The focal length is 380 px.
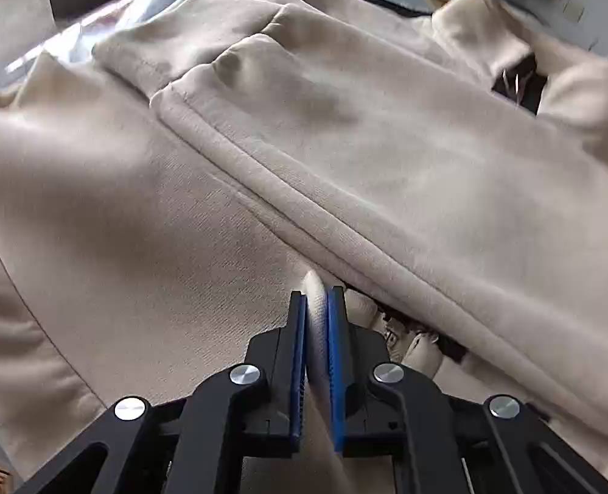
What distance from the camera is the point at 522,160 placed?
187mm

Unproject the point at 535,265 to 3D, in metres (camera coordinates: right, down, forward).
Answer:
(0.109, 0.011, 0.153)

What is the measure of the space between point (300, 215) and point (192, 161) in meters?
0.054

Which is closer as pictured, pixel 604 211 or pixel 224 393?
pixel 224 393

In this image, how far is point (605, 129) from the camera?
0.215m

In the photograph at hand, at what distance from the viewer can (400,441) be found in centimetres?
6.8

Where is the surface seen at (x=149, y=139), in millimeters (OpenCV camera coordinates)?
(-70, -47, 154)

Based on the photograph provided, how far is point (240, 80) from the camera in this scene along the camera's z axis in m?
0.177

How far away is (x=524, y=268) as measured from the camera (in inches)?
5.96

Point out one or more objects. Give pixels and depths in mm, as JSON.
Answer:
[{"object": "beige jacket", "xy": [381, 150], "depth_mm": 178}]

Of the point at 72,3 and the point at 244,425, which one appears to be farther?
the point at 72,3

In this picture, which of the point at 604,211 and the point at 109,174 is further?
the point at 604,211

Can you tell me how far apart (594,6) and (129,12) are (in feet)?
6.364

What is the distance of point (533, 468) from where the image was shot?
0.051 meters

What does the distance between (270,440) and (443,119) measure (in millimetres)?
189

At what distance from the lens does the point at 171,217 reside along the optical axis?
138 millimetres

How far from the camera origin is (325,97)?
0.615ft

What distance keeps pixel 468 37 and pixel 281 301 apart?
0.858ft
